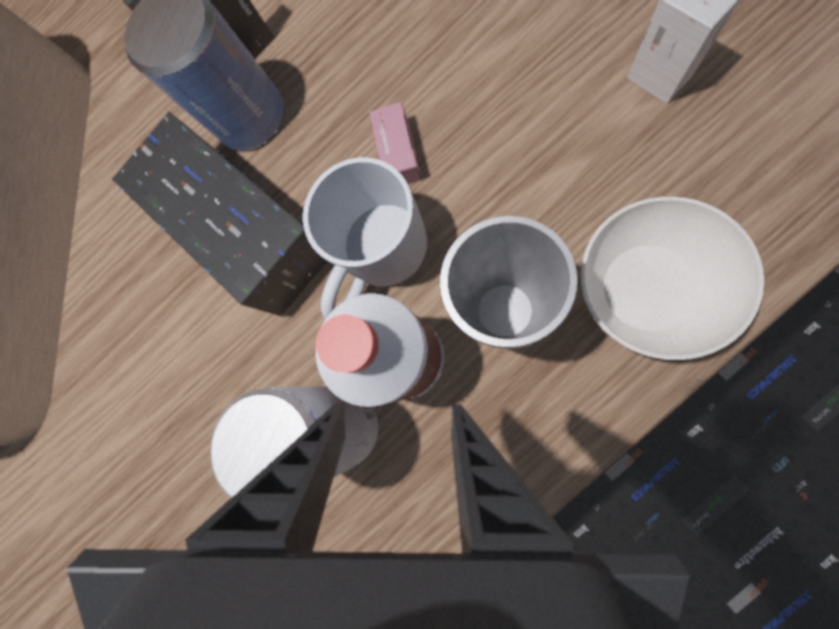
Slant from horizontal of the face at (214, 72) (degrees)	90
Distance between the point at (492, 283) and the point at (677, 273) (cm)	13.6
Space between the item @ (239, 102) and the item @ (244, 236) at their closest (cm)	0.8
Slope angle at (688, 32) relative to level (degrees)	90
